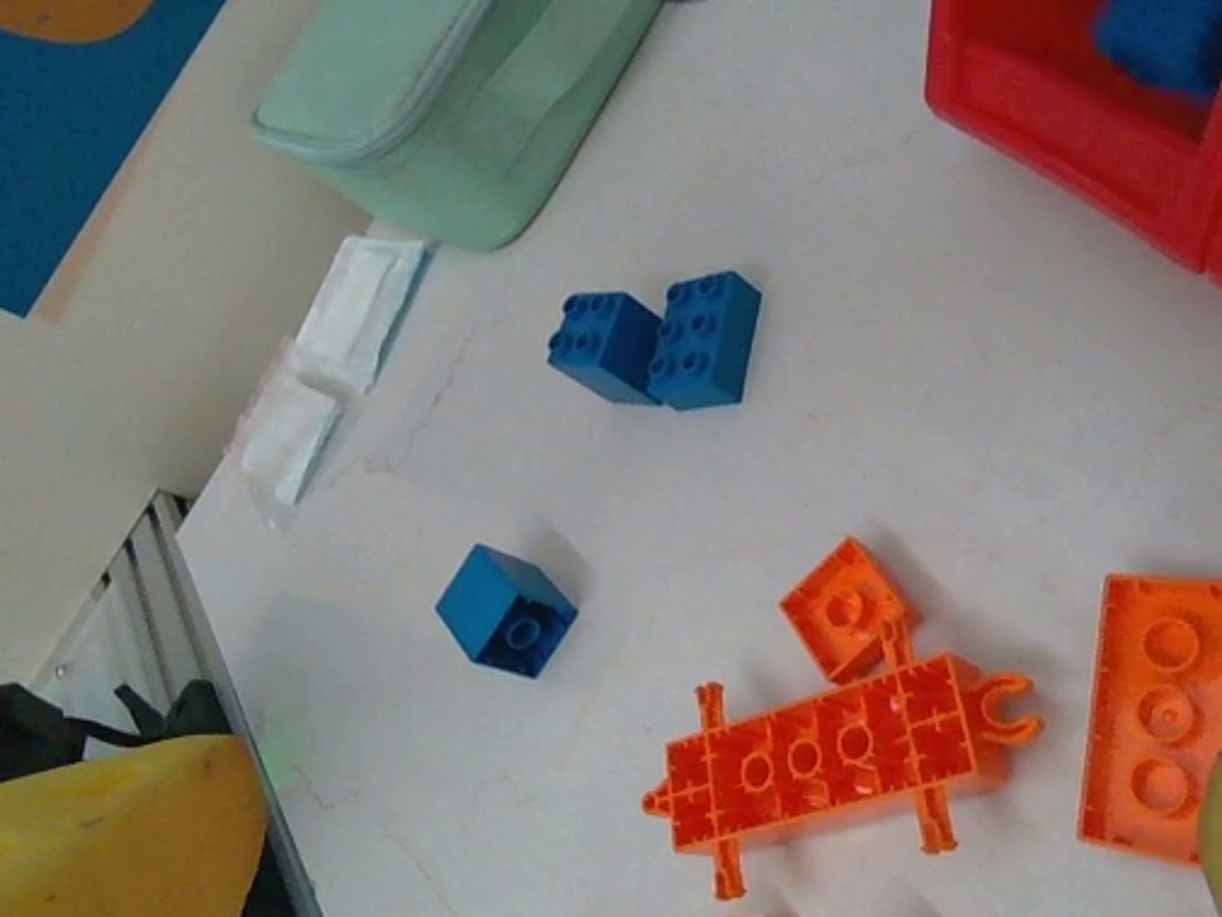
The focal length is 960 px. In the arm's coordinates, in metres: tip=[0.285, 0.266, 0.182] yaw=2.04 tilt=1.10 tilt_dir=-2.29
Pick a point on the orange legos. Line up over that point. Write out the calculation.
Orange legos: at (844, 760)
Going straight down, the gripper lands at: (1173, 895)
Error right in the image ≈ -0.070 m
Error up in the image ≈ 0.034 m
Image right, in the arm's axes = (cos(yaw), sin(yaw)) = (cos(2.04), sin(2.04)) = (-0.452, 0.892)
Image up, in the arm's axes = (-sin(yaw), cos(yaw)) = (-0.892, -0.452)
Move = error right · image right + error up · image up = -0.070 · (-0.452, 0.892) + 0.034 · (-0.892, -0.452) = (0.001, -0.078) m
New position = tip + move = (0.285, 0.266) + (0.001, -0.078) = (0.286, 0.188) m
Distance to move = √(0.001² + (-0.078)²) = 0.078 m
Lined up before moving (within 0.02 m)? 0.078 ≥ 0.02, so no
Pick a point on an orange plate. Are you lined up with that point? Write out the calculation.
Orange plate: at (1165, 678)
Going straight down, the gripper lands at: (1173, 895)
Error right in the image ≈ 0.010 m
Error up in the image ≈ 0.046 m
Image right, in the arm's axes = (cos(yaw), sin(yaw)) = (cos(2.04), sin(2.04)) = (-0.452, 0.892)
Image up, in the arm's axes = (-sin(yaw), cos(yaw)) = (-0.892, -0.452)
Move = error right · image right + error up · image up = 0.010 · (-0.452, 0.892) + 0.046 · (-0.892, -0.452) = (-0.046, -0.012) m
New position = tip + move = (0.285, 0.266) + (-0.046, -0.012) = (0.239, 0.254) m
Distance to move = √((-0.046)² + (-0.012)²) = 0.048 m
Lined up (within 0.02 m)? 0.048 ≥ 0.02, so no
